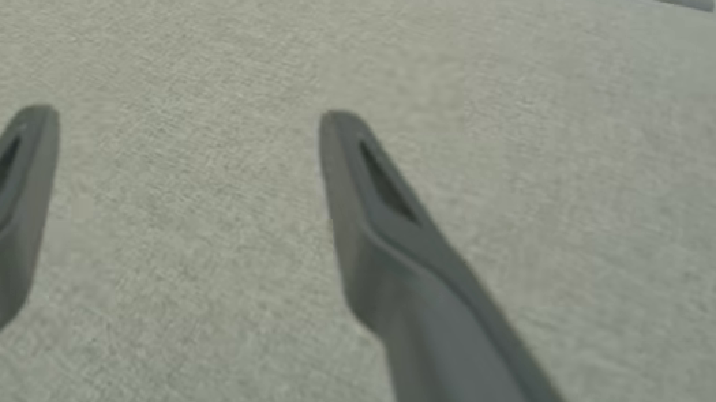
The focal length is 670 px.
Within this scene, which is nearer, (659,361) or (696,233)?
(659,361)

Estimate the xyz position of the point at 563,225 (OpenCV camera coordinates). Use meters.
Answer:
(0.059, 0.006, 0.220)

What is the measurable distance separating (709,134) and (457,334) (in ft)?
0.71

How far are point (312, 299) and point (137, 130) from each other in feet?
0.30

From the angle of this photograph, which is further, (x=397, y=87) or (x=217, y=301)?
(x=397, y=87)

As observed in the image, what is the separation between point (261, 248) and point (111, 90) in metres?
0.10

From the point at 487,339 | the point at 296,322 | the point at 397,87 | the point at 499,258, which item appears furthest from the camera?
the point at 397,87

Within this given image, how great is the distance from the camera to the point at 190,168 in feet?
0.72

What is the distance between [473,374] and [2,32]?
277 mm

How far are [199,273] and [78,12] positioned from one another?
167mm

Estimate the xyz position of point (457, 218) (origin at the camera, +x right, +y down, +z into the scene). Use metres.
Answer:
(0.029, 0.004, 0.216)

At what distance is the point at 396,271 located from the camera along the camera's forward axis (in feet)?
0.28

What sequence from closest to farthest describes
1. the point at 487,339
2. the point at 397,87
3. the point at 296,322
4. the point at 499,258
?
the point at 487,339, the point at 296,322, the point at 499,258, the point at 397,87

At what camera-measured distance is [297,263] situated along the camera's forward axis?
0.653ft

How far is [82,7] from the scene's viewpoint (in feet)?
0.95

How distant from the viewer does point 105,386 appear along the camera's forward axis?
167 mm

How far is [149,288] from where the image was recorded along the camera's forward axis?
0.19 m

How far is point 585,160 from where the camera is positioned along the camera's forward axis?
242mm

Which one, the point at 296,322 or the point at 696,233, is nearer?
the point at 296,322

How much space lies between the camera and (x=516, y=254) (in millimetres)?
210

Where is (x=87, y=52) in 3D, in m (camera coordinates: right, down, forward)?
(-0.114, -0.062, 0.264)

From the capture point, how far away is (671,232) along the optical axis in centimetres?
22.4

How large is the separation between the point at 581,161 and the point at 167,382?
0.15 m
